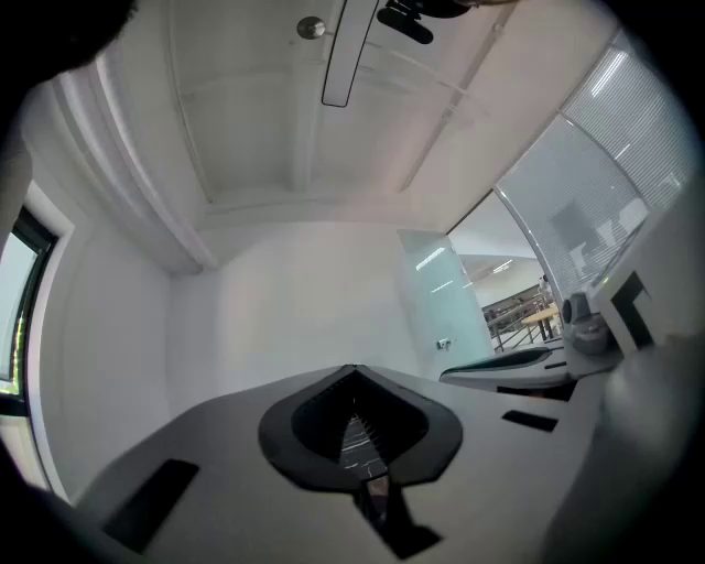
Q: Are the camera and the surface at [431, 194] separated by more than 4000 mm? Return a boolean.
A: false
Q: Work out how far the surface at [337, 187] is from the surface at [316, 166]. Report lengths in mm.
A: 422 mm
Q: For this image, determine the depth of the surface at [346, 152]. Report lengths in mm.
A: 1920 mm
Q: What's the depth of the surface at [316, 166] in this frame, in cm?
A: 201.8 cm
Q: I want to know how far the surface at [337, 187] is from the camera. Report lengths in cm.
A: 225.0 cm
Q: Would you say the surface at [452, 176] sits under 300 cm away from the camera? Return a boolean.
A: true
